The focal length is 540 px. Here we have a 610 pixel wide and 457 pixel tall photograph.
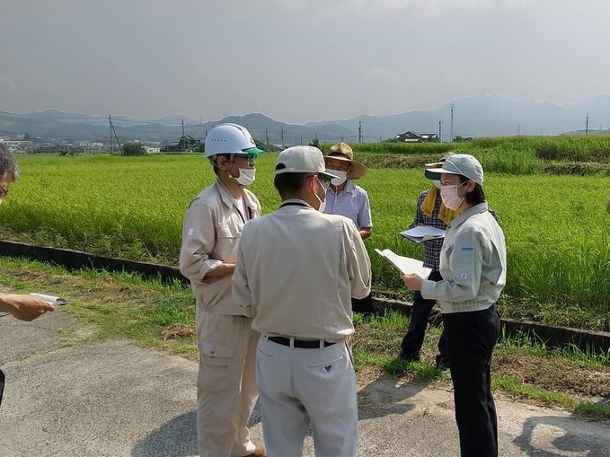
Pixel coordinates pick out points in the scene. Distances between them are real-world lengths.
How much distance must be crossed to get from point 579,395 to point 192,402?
9.47ft

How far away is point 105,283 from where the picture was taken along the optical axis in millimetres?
7451

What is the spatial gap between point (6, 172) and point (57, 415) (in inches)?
90.6

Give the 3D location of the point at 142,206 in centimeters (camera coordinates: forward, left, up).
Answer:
(1056, 317, 44)

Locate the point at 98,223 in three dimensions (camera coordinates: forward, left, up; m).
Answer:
(9.49, 3.63, 0.09)

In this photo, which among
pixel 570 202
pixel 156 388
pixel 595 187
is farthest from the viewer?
pixel 595 187

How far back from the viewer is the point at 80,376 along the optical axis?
457cm

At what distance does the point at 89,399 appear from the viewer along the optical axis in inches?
164

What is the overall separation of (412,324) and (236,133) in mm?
2451

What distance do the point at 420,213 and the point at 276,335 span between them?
2786 millimetres

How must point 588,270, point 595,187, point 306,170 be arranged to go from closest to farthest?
point 306,170 → point 588,270 → point 595,187

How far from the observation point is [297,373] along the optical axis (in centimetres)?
228

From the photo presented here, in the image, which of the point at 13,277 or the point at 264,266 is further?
the point at 13,277

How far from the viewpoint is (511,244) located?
625cm

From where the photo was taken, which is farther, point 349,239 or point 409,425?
point 409,425

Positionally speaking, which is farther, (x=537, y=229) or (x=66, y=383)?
(x=537, y=229)

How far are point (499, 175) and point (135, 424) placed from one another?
735 inches

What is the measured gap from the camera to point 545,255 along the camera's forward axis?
5731 millimetres

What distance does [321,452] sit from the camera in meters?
2.33

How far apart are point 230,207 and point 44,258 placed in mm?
7184

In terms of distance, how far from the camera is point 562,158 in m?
24.8

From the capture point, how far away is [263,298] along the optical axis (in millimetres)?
2348

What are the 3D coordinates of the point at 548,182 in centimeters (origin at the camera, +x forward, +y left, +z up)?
(1578, -703, 132)
